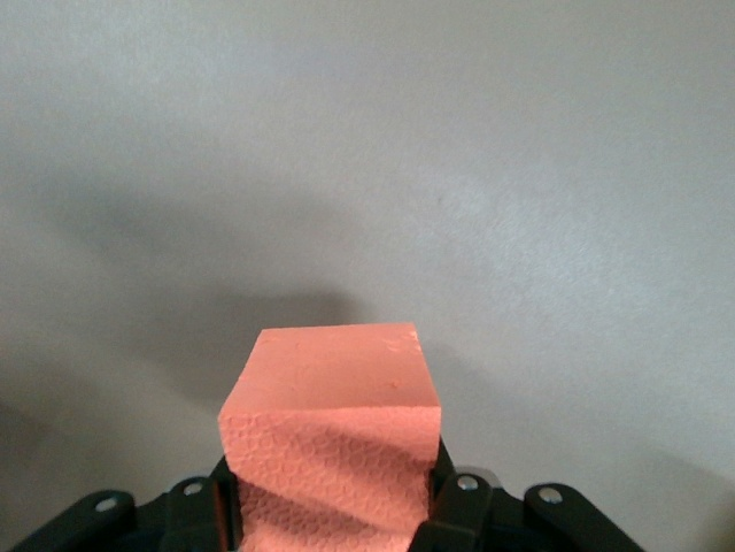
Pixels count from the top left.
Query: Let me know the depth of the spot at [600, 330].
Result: 23.0 centimeters
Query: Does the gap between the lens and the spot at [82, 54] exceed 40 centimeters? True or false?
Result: false
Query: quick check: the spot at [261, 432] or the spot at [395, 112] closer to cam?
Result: the spot at [261, 432]
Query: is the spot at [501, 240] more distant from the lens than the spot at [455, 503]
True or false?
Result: true
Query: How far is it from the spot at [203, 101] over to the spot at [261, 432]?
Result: 16.4 centimeters
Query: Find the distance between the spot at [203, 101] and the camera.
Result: 21.2 centimeters
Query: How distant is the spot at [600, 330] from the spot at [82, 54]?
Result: 28.9 centimeters
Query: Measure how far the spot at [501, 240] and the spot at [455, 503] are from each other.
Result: 14.5 centimeters
